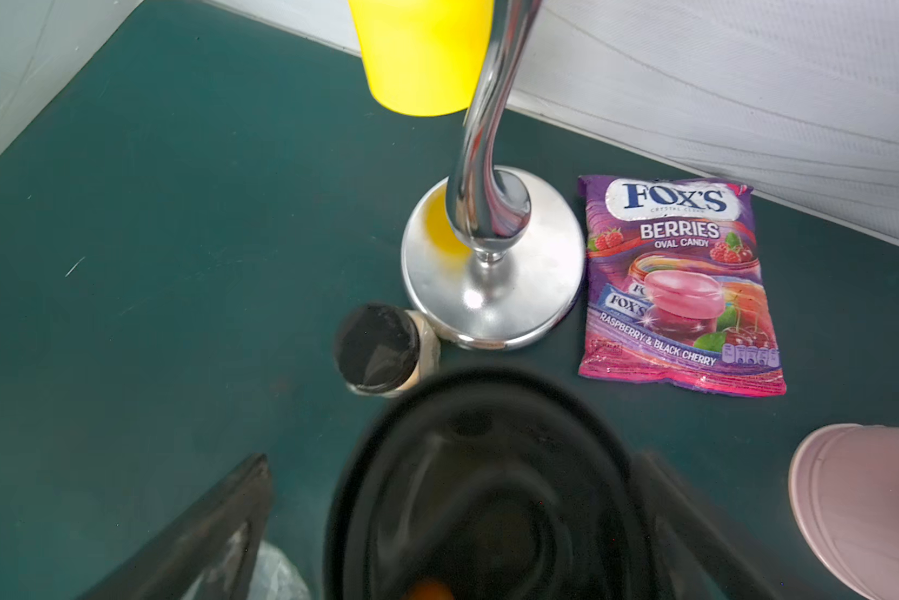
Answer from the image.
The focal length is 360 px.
Input: When sorting by increasing size, is it an error if the bag @ 680,323 comes later than the black lid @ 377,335?
Output: no
Input: If someone assumed the bag @ 680,323 was exactly as large as the black lid, would they overestimate or underestimate the size of the bag @ 680,323?
Output: underestimate
